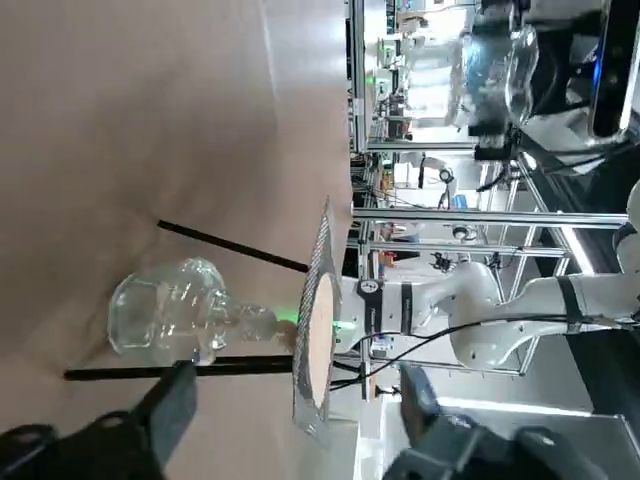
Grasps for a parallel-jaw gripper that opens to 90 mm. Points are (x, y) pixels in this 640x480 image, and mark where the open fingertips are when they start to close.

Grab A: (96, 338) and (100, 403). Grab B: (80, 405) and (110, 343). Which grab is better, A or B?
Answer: A

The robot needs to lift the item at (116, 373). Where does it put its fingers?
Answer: [[94, 348], [104, 391]]

